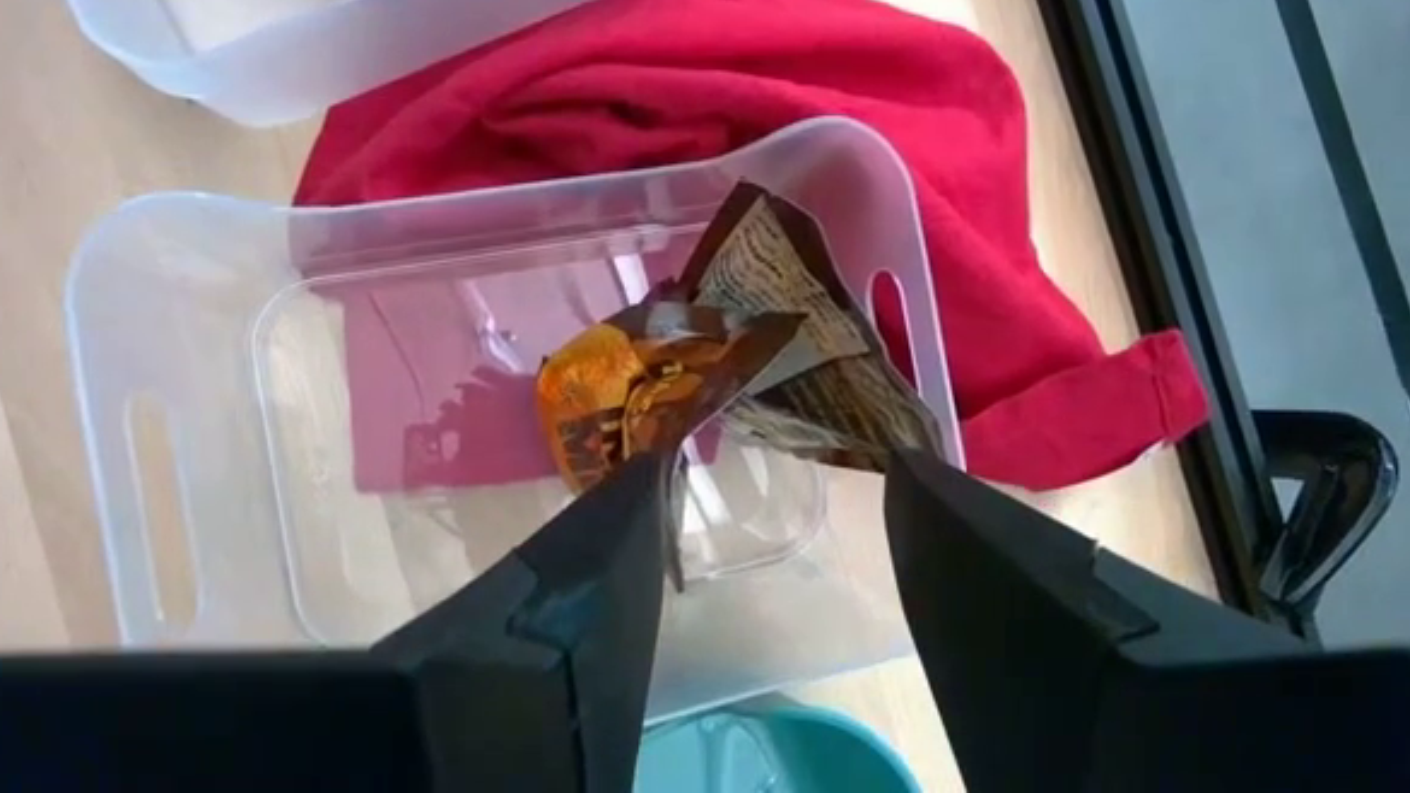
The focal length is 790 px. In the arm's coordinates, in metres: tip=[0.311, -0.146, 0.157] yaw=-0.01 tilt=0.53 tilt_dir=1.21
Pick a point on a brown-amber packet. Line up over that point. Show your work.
Brown-amber packet: at (649, 382)
Going straight down, the gripper lands at: (630, 474)
Gap right in the image ≈ -0.006 m (as if seen from straight overhead; perspective puts the point's pixel right of the landing spot)
Gap up in the image ≈ 0.022 m
Image right, in the arm's axes = (cos(yaw), sin(yaw)) = (cos(-0.01), sin(-0.01)) = (1.000, -0.010)
Image up, in the arm's axes = (-sin(yaw), cos(yaw)) = (0.010, 1.000)
Move = gap right × image right + gap up × image up = -0.006 × (1.000, -0.010) + 0.022 × (0.010, 1.000) = (-0.006, 0.022) m
Target = tip + move = (0.311, -0.146) + (-0.006, 0.022) = (0.305, -0.124) m
Length of the move = √((-0.006)² + 0.022²) = 0.023 m
Lined up already (within 0.02 m)? 0.023 ≥ 0.02, so no
